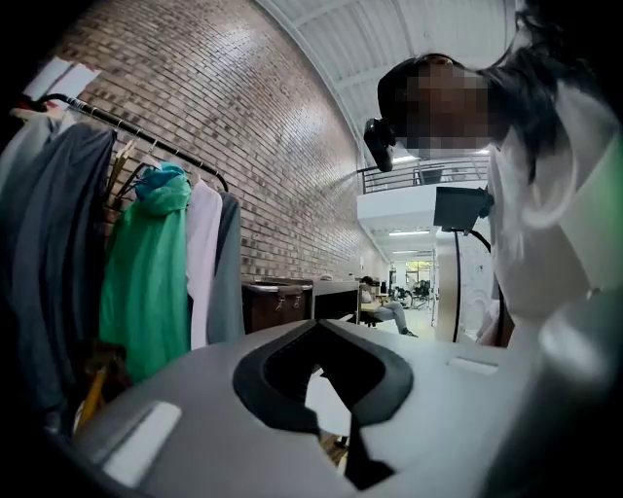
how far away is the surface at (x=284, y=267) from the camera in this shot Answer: That's 1223 millimeters.
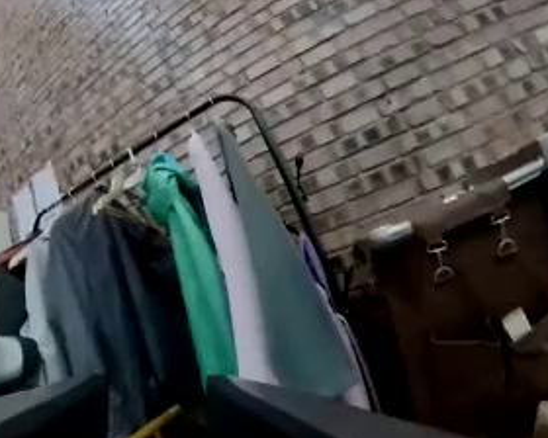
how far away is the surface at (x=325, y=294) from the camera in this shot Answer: That's 642 millimeters.
